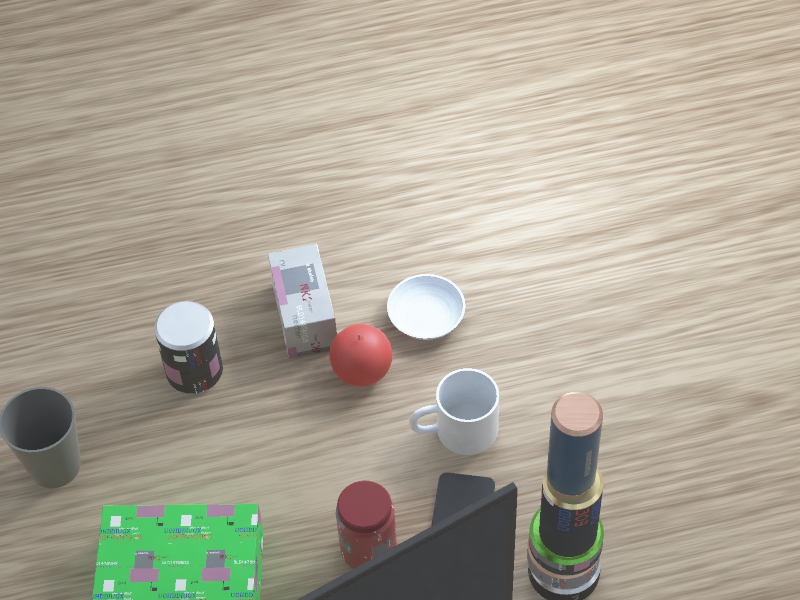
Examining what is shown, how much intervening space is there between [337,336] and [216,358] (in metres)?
0.156

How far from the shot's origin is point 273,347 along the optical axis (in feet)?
7.476

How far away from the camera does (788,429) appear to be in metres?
2.183

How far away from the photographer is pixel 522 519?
6.965 feet

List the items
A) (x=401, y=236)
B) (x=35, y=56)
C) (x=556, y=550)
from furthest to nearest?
(x=35, y=56), (x=401, y=236), (x=556, y=550)

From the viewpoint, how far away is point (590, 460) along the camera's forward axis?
1.826 meters

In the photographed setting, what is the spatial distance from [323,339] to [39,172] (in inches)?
20.35

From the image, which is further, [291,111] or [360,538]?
[291,111]

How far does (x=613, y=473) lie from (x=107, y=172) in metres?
0.839

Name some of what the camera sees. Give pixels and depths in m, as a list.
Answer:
- can [188, 347]: 2.153 m

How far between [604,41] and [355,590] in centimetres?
119.8

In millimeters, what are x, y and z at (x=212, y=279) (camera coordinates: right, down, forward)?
(-252, -28, 2345)

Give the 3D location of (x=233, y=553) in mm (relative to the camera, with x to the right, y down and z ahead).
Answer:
(-194, 295, 2034)

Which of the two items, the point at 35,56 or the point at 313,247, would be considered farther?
the point at 35,56

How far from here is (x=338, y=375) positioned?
2211 millimetres

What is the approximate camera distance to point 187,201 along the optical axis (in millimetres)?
2423

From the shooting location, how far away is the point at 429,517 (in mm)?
2128

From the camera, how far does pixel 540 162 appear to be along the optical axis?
244.3 centimetres
